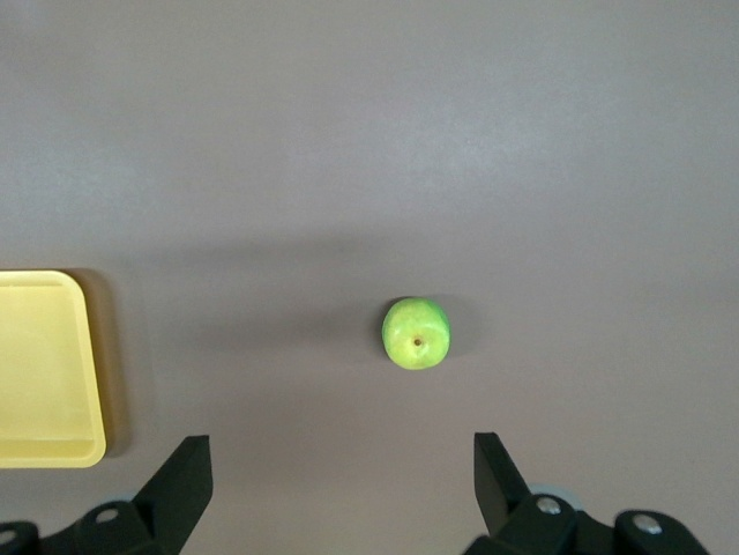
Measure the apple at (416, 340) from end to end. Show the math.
Actual size ≈ 8.2 cm
Edges: (416, 297), (416, 370)
Size in pixels = 370 - 297 = 73 px
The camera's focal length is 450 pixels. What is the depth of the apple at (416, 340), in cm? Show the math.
Distance from the camera = focal length · actual size / size in pixels = 450 · 8.2 / 73 = 50.5 cm
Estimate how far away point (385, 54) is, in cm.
49.7
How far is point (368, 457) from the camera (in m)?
0.597
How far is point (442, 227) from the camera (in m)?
0.533
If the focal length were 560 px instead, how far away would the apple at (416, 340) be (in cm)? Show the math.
Distance from the camera = focal length · actual size / size in pixels = 560 · 8.2 / 73 = 62.9 cm
